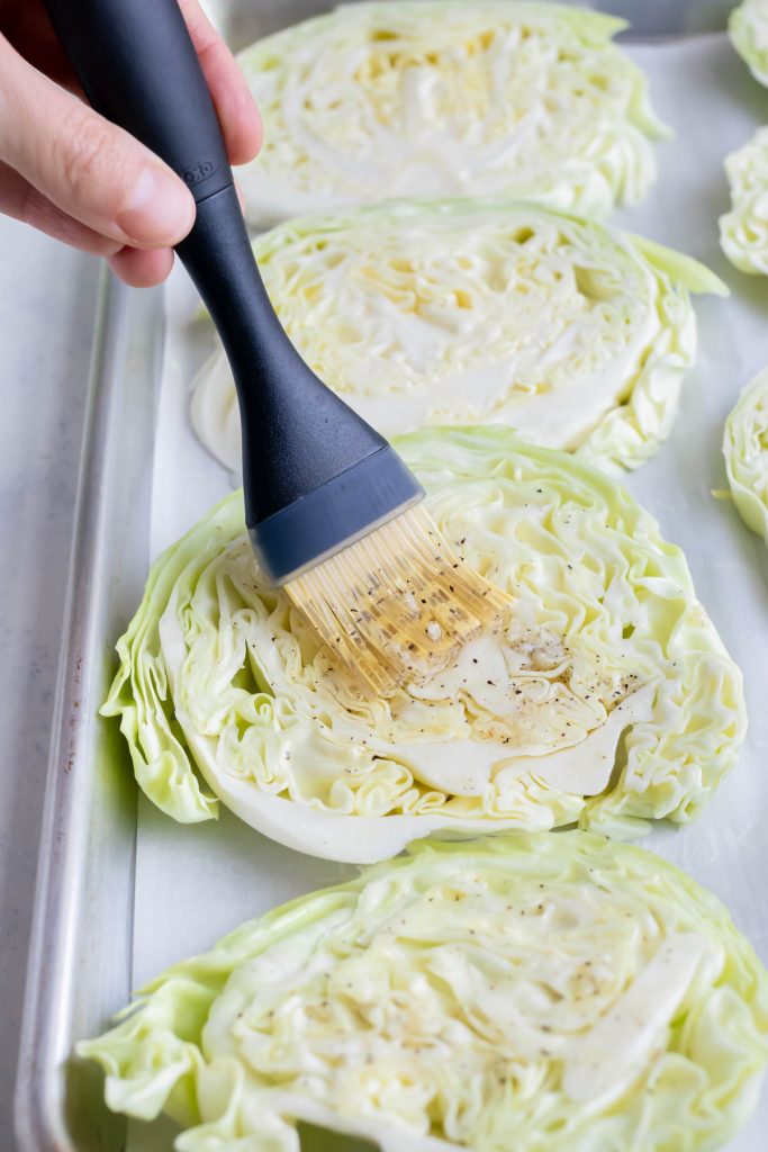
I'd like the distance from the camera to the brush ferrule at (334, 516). roughly 42.7 cm
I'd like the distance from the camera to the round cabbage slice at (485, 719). roughly 43.3 cm
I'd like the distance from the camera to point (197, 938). roughly 42.2 cm
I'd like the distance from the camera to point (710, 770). roughly 42.6 cm
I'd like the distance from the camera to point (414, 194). roughly 59.0 cm
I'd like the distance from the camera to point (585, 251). roughly 54.1 cm
